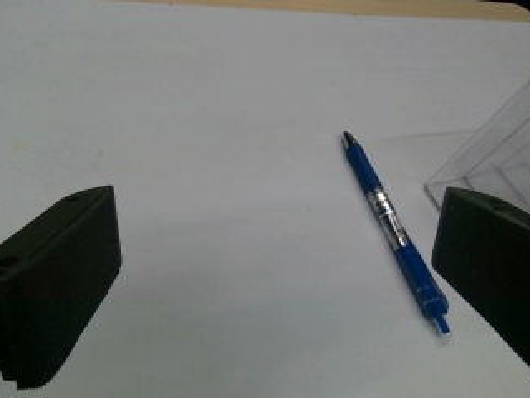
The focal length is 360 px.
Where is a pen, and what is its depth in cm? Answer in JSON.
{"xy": [395, 229], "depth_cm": 22.3}
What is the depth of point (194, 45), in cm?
29.7
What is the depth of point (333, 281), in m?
0.205
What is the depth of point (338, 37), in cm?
35.3
